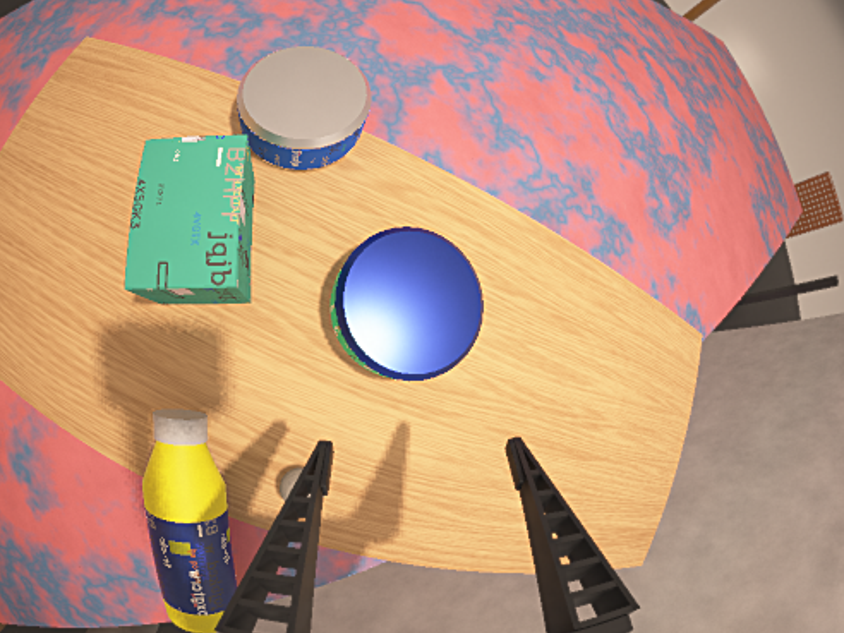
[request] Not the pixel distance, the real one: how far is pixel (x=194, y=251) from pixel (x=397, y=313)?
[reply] roughly 10.4 cm
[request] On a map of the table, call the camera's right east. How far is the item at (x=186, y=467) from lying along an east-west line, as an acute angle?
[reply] roughly 89 deg
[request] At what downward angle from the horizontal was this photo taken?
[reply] roughly 70 deg
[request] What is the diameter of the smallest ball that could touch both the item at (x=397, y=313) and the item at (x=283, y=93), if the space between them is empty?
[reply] roughly 5.9 cm
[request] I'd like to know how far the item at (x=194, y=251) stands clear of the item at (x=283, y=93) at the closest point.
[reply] roughly 1.4 cm
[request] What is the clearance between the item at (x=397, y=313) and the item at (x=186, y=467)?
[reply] roughly 8.4 cm
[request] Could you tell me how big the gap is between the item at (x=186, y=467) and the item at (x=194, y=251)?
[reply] roughly 5.9 cm
